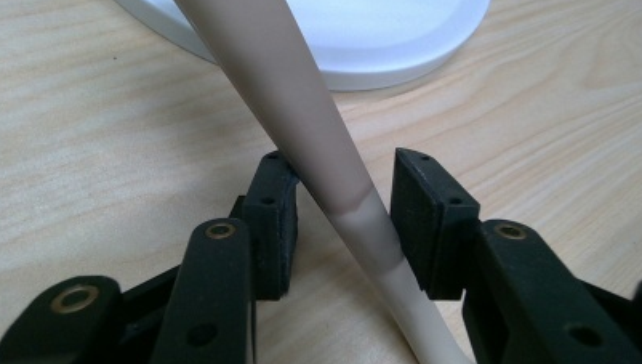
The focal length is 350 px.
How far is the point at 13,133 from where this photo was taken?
101mm

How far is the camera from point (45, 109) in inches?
4.14

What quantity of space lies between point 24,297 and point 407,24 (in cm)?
16.3

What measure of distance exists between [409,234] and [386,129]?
6.5 centimetres

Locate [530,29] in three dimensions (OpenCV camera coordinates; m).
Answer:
(0.120, -0.087, 0.197)

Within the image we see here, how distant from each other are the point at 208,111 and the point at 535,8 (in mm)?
204

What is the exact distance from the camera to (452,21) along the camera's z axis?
0.160 metres

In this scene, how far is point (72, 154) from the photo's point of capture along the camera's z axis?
104 millimetres

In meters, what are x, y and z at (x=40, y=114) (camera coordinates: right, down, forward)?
(-0.085, -0.020, 0.104)

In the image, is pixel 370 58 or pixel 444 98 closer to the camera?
pixel 370 58

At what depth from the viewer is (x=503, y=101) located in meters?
0.170

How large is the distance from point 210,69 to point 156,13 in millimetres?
25

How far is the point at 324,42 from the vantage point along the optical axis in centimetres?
13.4

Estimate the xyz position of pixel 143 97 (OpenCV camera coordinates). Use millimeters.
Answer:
(-59, -28, 116)

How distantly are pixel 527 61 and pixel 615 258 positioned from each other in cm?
10.7

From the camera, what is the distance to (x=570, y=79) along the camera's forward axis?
0.633 feet

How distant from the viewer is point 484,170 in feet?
0.498

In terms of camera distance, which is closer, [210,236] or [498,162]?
[210,236]

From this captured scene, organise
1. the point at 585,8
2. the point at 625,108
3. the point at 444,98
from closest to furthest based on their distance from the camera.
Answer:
the point at 444,98
the point at 625,108
the point at 585,8

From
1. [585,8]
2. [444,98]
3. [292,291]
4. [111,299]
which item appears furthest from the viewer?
[585,8]

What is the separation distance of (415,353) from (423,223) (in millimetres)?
55

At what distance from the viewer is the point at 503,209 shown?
14.8 cm
